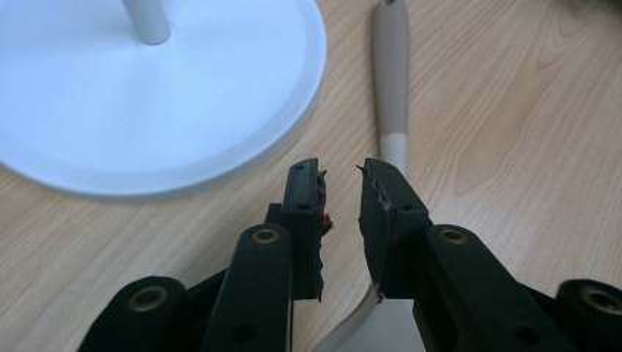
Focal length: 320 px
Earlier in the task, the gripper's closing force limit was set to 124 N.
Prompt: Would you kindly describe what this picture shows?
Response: Two dark gripper jaws reach over a utensil with a grey-brown handle, and a round white base with a post stands at the upper left.

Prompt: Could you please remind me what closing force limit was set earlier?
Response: The closing force limit was set to 124 N.

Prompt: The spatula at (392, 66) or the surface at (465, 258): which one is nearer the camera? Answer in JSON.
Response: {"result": "surface at (465, 258)"}

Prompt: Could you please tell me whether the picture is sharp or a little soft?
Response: The picture is a little soft, with fine details not very crisp.

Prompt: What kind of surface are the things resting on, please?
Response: They are resting on a light surface with a wood-grain pattern.

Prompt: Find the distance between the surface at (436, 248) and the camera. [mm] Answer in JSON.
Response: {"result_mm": 68}

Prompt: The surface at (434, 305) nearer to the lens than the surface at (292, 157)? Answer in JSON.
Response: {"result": true}

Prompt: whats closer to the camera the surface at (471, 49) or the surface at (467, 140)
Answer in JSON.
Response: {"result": "surface at (467, 140)"}

